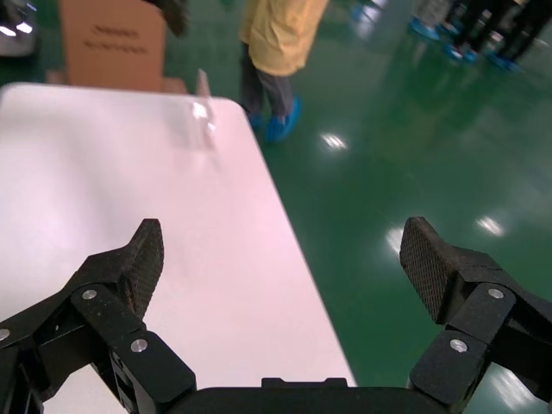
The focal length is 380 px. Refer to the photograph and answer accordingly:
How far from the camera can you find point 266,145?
2.078 meters

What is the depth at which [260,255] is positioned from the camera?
0.690m

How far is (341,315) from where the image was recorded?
1490mm

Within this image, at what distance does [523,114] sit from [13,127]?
3.466 metres

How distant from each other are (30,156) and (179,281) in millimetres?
417

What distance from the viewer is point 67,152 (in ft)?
2.488

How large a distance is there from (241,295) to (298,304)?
9.9 centimetres

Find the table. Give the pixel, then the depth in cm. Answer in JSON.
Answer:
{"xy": [108, 191], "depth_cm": 71.5}

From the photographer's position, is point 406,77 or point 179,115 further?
point 406,77

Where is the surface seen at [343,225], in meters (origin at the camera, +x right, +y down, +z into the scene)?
(0.322, 0.089, 1.816)

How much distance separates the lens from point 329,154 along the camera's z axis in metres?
2.156

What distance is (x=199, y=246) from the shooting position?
0.676 metres

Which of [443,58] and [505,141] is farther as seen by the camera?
[443,58]

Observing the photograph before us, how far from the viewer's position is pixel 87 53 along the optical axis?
1.400 metres

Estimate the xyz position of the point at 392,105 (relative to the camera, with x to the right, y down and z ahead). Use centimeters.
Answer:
(82.4, -71.6, 269.9)

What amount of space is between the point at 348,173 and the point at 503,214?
91.7cm

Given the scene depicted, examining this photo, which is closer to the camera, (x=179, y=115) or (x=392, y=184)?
(x=179, y=115)

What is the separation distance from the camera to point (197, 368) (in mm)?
535
